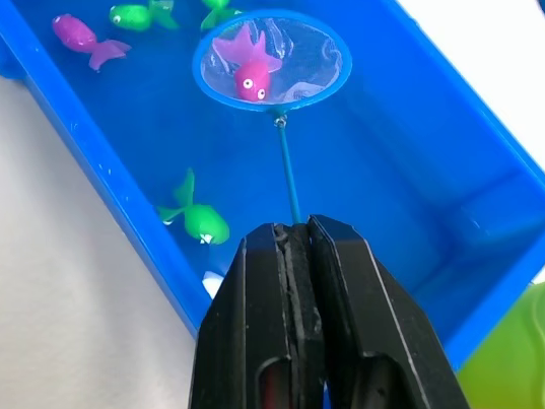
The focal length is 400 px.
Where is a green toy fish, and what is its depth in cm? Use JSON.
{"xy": [129, 17], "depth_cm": 21.2}
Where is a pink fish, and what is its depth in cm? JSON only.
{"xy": [77, 38], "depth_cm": 20.3}
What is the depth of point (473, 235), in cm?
23.4
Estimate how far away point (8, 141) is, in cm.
19.7
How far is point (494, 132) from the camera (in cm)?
20.4
